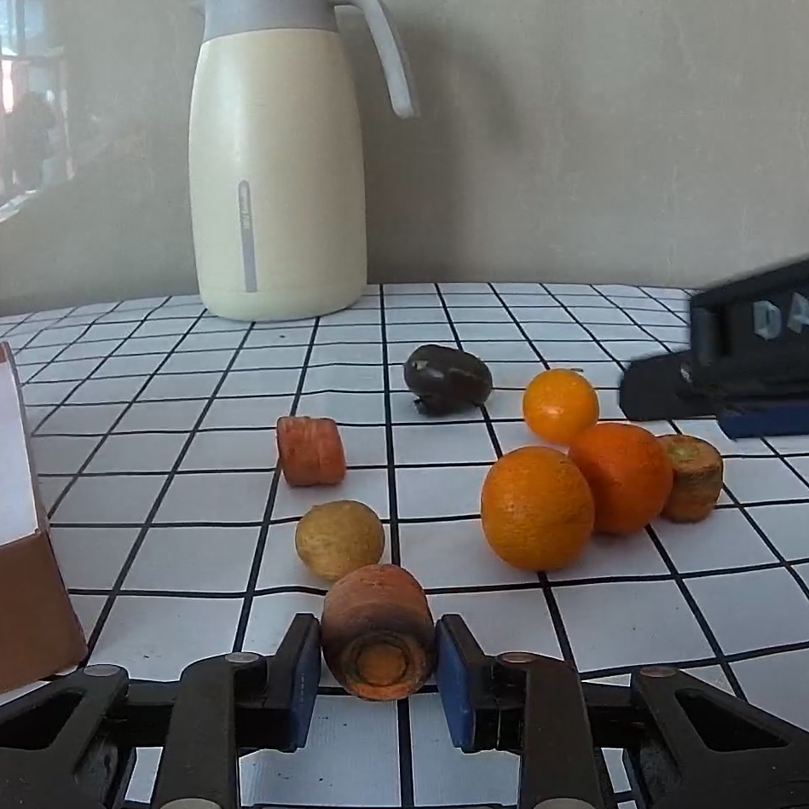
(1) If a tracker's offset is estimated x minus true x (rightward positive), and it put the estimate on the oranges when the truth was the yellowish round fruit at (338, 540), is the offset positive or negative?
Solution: positive
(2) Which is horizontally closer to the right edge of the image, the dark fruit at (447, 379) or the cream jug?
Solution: the dark fruit
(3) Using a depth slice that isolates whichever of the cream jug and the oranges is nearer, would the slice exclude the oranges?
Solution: no
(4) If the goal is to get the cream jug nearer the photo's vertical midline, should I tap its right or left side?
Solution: left
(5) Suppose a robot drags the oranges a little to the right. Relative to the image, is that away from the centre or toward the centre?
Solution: away from the centre
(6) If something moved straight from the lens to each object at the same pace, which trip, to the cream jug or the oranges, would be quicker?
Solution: the oranges
